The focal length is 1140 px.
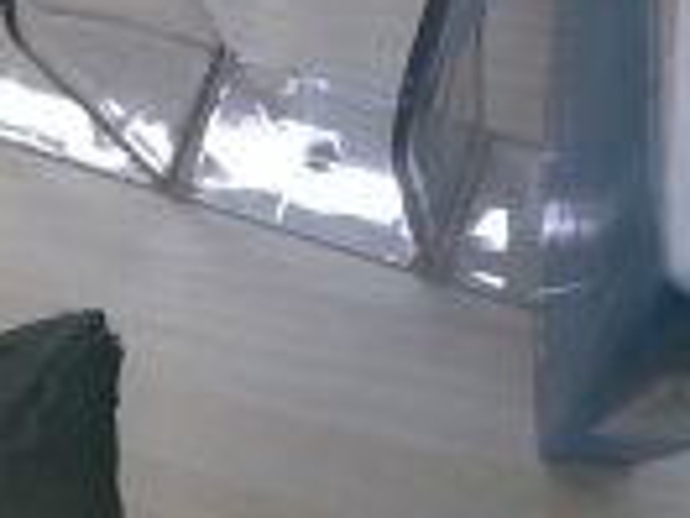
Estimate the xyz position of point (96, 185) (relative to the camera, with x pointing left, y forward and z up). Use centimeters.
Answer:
(7.2, 33.9, 2.1)

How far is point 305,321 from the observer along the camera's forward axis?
0.321 metres

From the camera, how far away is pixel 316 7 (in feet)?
1.120

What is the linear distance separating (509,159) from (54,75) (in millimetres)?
131

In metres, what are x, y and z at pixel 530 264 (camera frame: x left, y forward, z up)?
(-0.052, 0.314, -0.002)

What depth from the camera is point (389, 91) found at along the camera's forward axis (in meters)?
0.332

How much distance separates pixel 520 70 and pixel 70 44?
0.444ft

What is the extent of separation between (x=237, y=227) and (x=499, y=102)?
0.272 feet

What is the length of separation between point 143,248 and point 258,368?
4.9 centimetres

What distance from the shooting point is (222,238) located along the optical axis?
330 mm

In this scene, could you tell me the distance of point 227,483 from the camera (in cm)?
31.4

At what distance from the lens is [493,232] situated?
0.318m

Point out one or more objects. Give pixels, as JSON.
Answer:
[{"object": "blue cover", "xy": [603, 206]}]

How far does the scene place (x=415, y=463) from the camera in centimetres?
30.8

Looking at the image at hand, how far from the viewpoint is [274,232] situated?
0.328 metres
